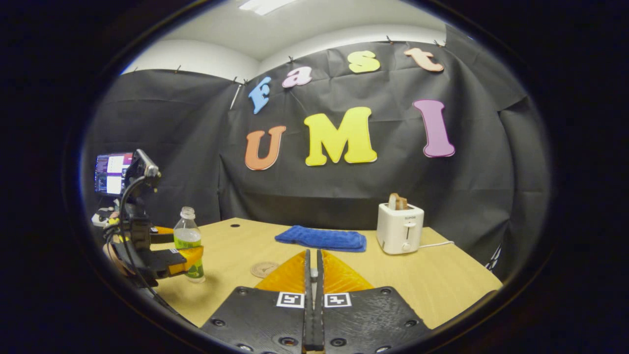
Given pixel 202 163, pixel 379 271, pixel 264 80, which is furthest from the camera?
pixel 264 80

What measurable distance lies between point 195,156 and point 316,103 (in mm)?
885

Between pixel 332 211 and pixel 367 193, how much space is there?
0.596 ft

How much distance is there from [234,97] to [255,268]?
1.504m

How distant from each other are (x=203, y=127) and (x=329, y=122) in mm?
938

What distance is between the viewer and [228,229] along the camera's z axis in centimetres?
66.1

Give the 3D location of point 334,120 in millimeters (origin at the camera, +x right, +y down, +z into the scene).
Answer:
(93, -334, 720)

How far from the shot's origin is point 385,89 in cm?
61.3

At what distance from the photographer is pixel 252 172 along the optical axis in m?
0.886

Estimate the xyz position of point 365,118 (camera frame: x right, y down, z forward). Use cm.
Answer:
(23.1, -32.4, 65.0)

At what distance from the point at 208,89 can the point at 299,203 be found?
1.340 m

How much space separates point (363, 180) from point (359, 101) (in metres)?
0.446

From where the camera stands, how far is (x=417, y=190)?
21.53 inches

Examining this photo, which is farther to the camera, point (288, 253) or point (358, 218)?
point (358, 218)

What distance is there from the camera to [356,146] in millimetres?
663

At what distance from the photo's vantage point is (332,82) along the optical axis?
757 millimetres

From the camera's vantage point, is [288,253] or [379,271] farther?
[288,253]

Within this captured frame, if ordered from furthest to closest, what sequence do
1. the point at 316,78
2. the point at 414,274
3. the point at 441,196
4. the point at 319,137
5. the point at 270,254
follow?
the point at 316,78, the point at 319,137, the point at 441,196, the point at 270,254, the point at 414,274

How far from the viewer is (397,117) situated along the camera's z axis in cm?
57.9

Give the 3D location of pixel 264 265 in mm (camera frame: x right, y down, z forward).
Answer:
(-143, 271, 368)

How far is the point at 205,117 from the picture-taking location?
91.9cm

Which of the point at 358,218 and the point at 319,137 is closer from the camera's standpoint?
the point at 358,218

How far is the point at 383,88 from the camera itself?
617 millimetres
